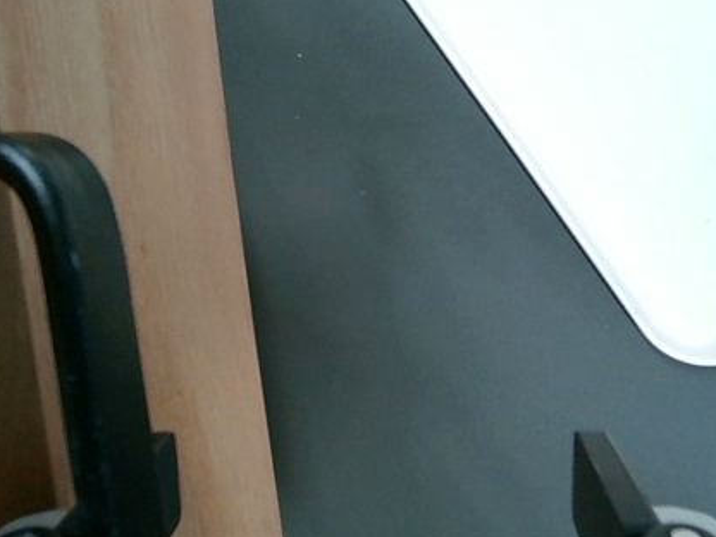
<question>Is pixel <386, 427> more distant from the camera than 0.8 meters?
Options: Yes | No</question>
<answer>No</answer>
